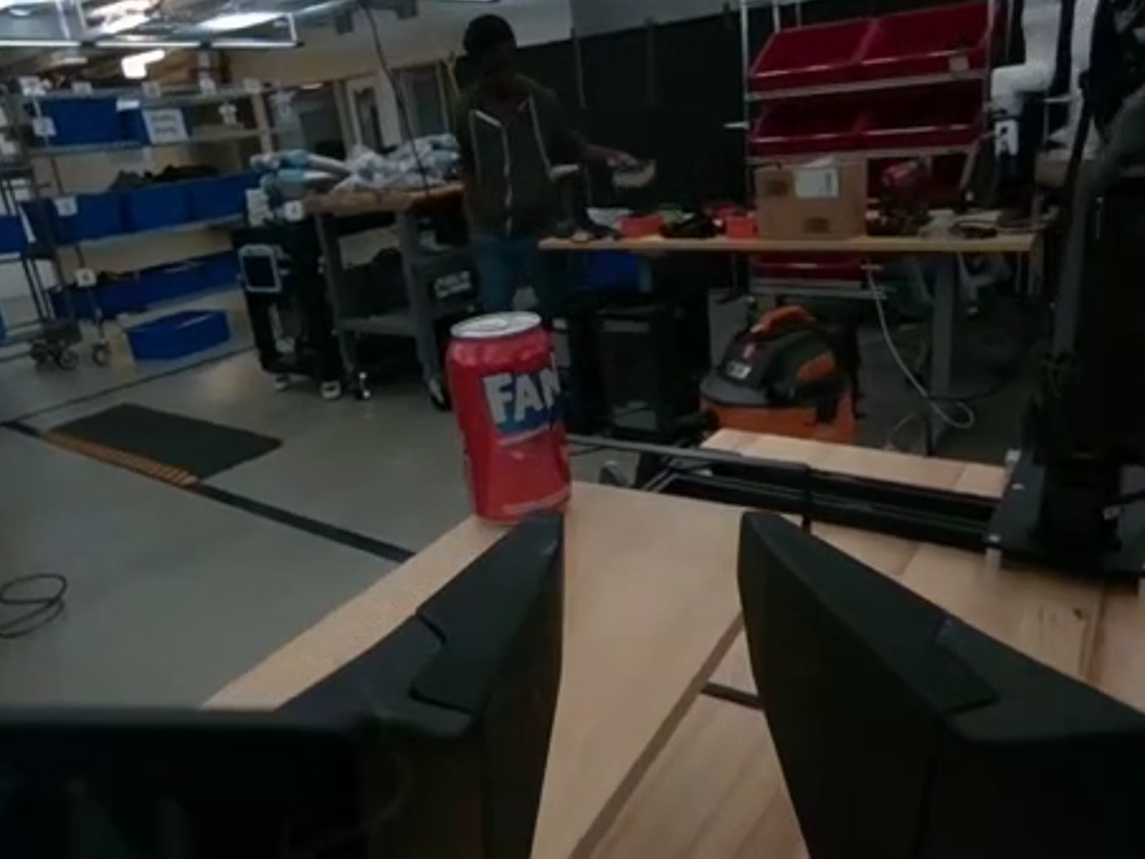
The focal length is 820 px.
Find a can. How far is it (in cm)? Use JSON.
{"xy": [502, 353], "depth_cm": 47.1}
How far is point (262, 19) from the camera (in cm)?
542.4
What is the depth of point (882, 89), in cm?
382.8
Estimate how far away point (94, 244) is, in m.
5.129
